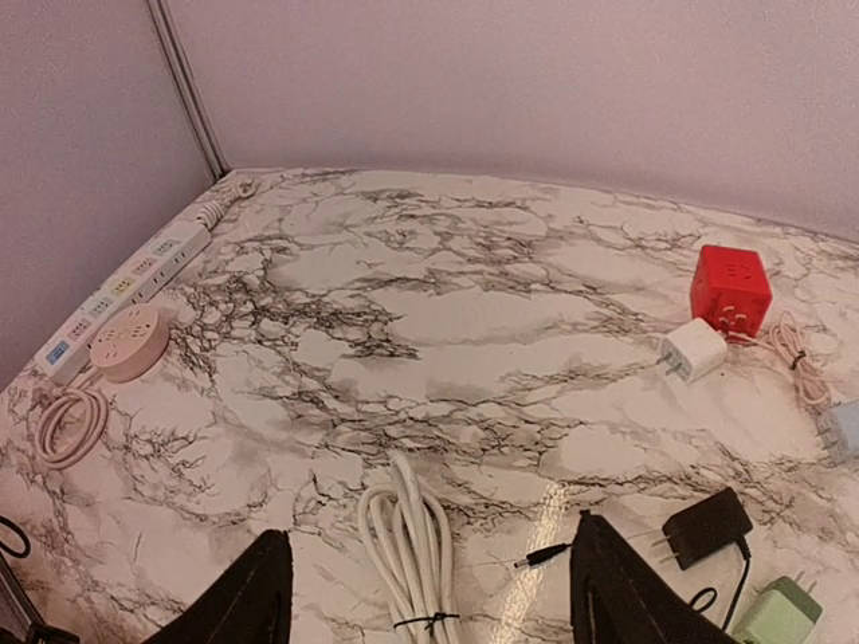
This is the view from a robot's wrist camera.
Of the two upright gridlines in a rule-of-thirds overlay, which one, right or left, is more distant from the small white plug near [693, 349]? Left
Scanning sideways across the image, starting from which edge, left or right, would the black charger near [705, 526] turn up later? Left
